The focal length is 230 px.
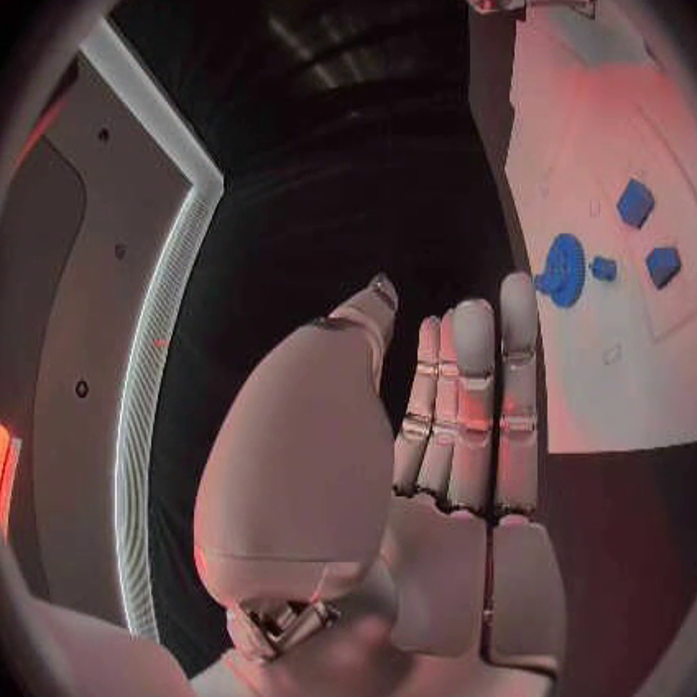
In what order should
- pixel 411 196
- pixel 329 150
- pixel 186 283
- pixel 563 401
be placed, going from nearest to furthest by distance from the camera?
pixel 563 401
pixel 411 196
pixel 329 150
pixel 186 283

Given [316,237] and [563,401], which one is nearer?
[563,401]

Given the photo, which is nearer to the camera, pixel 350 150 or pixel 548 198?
pixel 548 198

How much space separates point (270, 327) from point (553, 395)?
937 millimetres

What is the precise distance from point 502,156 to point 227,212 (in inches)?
66.89

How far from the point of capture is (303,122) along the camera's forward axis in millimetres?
1088

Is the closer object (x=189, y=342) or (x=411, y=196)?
(x=411, y=196)

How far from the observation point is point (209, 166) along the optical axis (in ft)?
4.62

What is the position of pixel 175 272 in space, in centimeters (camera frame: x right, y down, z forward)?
(-131.4, -47.5, 137.2)

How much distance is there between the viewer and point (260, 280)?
3.350ft

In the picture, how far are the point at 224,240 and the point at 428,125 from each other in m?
1.32

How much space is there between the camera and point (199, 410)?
3.505ft

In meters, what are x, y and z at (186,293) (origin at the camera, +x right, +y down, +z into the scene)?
(-1.234, -0.347, 1.436)

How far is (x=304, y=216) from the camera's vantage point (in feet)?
3.22

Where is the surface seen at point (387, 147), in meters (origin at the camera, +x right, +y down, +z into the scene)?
(0.162, -0.754, 0.869)

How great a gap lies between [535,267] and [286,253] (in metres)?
0.96

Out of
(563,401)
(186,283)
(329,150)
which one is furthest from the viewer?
(186,283)

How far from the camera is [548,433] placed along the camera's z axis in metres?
0.17

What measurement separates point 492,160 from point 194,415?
151.4cm

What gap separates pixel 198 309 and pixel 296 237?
2.732 feet

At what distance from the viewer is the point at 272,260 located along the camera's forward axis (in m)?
1.02

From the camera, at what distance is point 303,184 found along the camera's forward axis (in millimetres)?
1055

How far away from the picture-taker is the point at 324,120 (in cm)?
106.6
